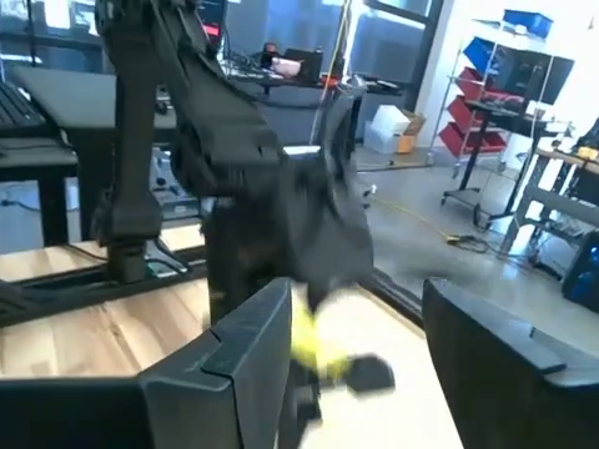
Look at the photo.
Could you work out the distance between point (270, 317) and point (95, 228)?
A: 57.0 cm
B: 93.5 cm
C: 34.8 cm
A
What's the depth to point (25, 241)?
A: 138.3 cm
B: 210.8 cm
B
Which one is less deep in the scene, point (24, 39) or point (95, 228)?
A: point (24, 39)
B: point (95, 228)
B
How far off is point (186, 337) from whoever took this picture?
A: 57.0 cm
B: 81.5 cm
A
how far away is point (270, 317) from the camera in this shot
A: 7.9 cm
B: 14.7 cm
A
For the log: distance between point (320, 299) and point (186, 337)?
A: 11.4 cm
B: 77.1 cm
C: 40.7 cm
D: 21.5 cm
C
Distance of point (320, 299) from the lens?
A: 5.7 cm
B: 42.4 cm
C: 11.1 cm
D: 21.7 cm
D
